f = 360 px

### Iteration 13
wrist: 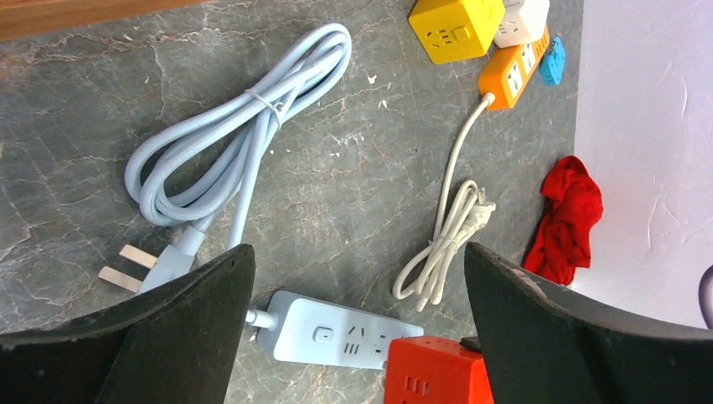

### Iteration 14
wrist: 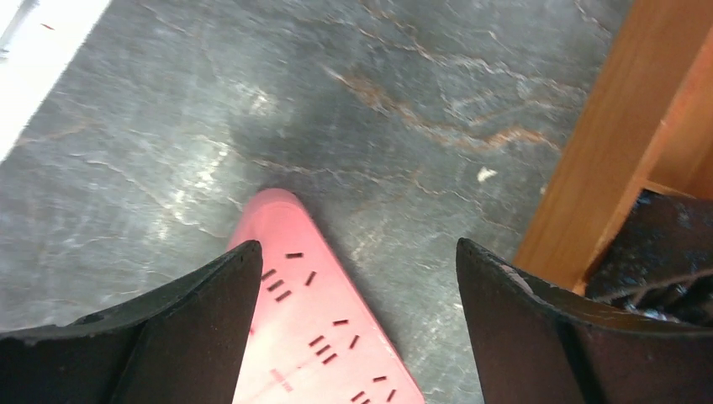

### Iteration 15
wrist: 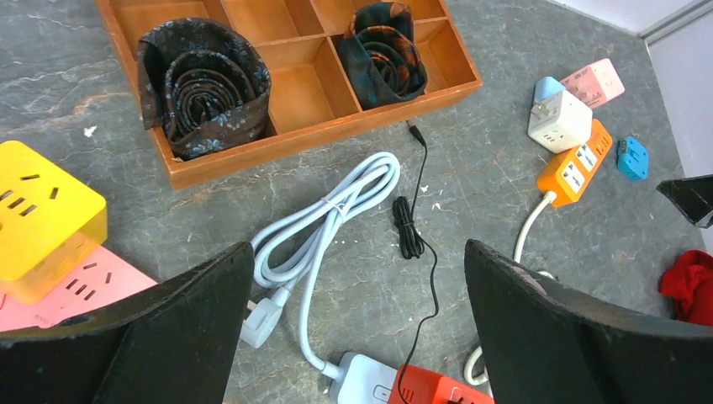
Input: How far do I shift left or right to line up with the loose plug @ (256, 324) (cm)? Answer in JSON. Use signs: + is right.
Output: {"right_cm": -7.8}
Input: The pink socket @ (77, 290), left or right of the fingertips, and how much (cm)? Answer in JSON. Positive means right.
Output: {"right_cm": -18.1}
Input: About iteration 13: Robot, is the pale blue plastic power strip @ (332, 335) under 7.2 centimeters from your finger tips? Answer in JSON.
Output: {"answer": false}
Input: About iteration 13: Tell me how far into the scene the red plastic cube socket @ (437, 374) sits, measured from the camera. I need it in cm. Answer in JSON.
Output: {"answer_cm": 21.6}
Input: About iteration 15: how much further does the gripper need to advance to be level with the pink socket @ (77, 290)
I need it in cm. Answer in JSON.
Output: {"answer_cm": 2.4}
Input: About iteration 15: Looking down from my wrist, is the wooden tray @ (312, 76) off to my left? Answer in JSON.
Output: {"answer": true}
